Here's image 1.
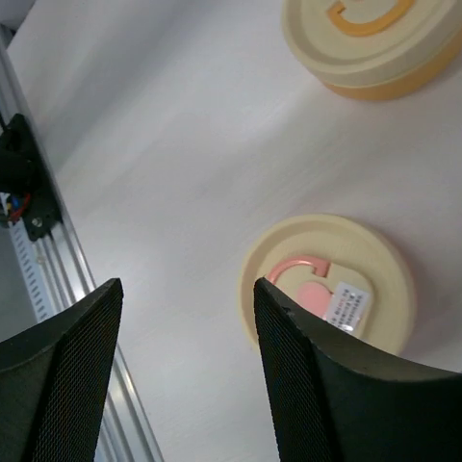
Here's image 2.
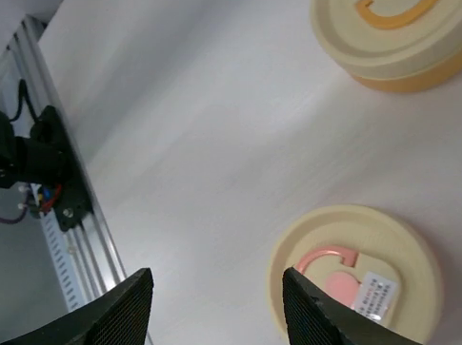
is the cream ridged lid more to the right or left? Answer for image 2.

Right.

